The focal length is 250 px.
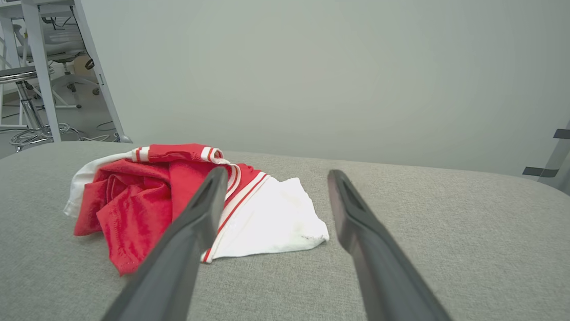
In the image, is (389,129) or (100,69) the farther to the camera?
(100,69)

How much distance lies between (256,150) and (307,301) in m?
0.538

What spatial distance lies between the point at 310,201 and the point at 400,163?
0.407 m

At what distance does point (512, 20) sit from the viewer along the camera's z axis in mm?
448

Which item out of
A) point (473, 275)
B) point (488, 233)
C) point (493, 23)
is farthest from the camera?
point (493, 23)

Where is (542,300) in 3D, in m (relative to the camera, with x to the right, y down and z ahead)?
(0.228, 0.124, 0.225)

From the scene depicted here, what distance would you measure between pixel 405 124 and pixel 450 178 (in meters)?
0.209

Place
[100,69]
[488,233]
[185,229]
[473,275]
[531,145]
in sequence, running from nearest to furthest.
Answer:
1. [185,229]
2. [473,275]
3. [488,233]
4. [531,145]
5. [100,69]

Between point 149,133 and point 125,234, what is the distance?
0.666m

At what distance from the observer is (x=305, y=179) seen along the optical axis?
38.5cm

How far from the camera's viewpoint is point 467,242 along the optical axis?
11.10 inches

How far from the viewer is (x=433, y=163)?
615 mm

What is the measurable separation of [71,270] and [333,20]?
58.6 cm

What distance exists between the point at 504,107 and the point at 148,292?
2.242ft

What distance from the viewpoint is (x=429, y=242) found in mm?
280

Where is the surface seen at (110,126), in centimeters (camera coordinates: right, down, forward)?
(-118.4, -22.9, 160.4)

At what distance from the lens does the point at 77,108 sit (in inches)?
78.65

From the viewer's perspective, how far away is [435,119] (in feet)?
1.861

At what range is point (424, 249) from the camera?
0.889 feet

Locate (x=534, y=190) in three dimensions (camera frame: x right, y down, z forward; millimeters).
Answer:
(378, 46, 388)

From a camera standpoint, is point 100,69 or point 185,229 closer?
point 185,229

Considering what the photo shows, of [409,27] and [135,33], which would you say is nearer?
[409,27]

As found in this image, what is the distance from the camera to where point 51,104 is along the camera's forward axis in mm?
1013
